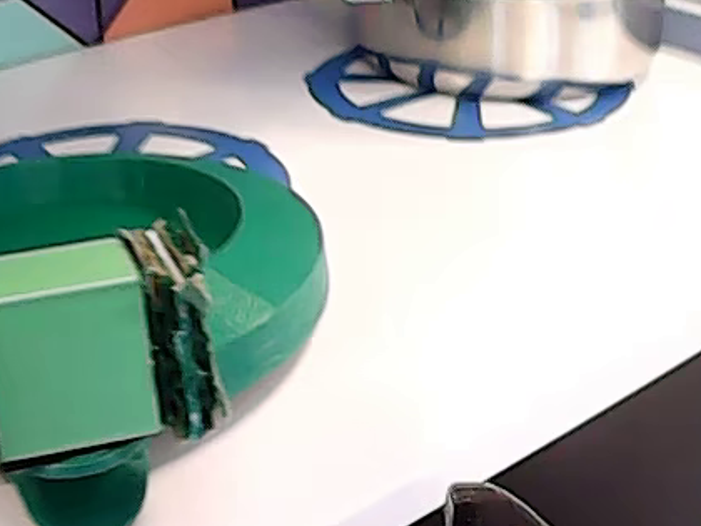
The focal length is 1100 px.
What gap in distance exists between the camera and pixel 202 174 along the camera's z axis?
0.793 feet

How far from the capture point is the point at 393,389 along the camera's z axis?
0.644ft

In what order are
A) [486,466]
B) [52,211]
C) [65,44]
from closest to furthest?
[486,466] → [52,211] → [65,44]

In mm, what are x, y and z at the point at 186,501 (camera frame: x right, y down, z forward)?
(-26, 37, 169)

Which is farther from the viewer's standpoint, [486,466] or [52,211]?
[52,211]

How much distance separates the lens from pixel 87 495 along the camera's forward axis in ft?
0.524

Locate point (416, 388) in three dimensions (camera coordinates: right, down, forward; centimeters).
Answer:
(1.2, 2.2, 19.6)

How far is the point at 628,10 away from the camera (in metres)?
0.321

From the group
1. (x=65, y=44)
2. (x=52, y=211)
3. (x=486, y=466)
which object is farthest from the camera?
(x=65, y=44)

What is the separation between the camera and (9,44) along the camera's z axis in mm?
392

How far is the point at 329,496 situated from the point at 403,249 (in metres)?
0.087

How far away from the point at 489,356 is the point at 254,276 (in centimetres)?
4.7

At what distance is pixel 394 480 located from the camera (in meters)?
0.174

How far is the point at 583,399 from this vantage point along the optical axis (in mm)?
200

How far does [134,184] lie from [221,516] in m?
0.110

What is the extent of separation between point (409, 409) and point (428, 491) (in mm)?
18

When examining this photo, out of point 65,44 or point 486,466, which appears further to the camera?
point 65,44

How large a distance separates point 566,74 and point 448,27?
3.7 centimetres

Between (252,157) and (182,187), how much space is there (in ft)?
0.165

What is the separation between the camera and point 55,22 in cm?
40.0

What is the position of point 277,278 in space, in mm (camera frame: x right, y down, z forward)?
(-13, 3, 198)

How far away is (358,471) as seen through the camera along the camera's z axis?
175mm
